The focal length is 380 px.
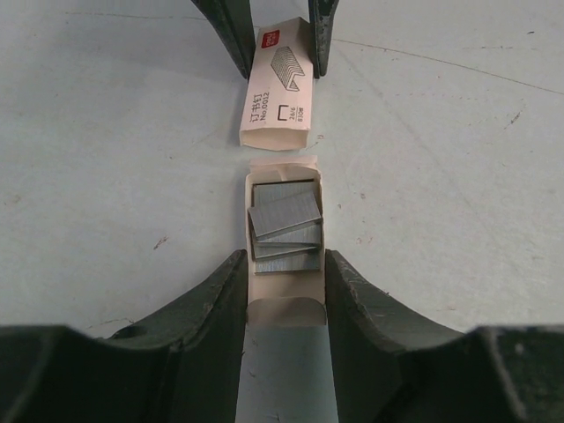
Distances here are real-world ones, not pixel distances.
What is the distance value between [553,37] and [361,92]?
9.4 centimetres

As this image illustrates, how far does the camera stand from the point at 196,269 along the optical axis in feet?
0.523

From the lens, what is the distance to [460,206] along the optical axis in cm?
15.5

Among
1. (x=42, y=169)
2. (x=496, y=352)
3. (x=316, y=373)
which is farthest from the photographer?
(x=42, y=169)

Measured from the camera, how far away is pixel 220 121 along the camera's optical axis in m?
0.180

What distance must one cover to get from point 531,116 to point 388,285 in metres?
0.099

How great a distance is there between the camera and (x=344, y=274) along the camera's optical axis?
0.365ft

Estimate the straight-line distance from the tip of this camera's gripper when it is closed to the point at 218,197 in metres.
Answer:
0.043

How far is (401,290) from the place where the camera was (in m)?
0.147

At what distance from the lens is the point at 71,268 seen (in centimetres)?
16.6

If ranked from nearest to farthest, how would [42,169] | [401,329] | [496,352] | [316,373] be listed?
[496,352] < [401,329] < [316,373] < [42,169]

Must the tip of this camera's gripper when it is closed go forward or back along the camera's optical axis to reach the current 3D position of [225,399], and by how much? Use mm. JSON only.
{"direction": "back", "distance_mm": 59}

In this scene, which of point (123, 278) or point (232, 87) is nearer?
point (123, 278)

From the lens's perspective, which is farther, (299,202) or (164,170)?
(164,170)

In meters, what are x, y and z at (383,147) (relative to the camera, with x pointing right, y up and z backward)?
(0.045, 0.028, -0.167)

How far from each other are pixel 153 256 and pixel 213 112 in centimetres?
7.3

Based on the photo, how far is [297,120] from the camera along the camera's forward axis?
151 mm

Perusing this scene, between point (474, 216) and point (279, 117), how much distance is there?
0.291 feet

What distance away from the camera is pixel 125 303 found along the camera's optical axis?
0.520 ft

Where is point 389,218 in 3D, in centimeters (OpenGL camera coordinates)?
(4.5, -0.3, -15.6)

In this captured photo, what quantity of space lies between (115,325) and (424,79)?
0.174 meters

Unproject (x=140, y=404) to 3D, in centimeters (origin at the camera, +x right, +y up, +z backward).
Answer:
(-1.9, -2.5, -5.0)

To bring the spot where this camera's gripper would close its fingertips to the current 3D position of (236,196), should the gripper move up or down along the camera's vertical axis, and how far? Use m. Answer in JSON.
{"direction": "up", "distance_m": 0.025}

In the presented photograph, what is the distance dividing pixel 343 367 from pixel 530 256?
10.0cm

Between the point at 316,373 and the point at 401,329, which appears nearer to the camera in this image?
the point at 401,329

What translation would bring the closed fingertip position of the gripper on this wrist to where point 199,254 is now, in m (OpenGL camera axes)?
(-0.037, 0.000, -0.012)

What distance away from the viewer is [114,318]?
157 mm
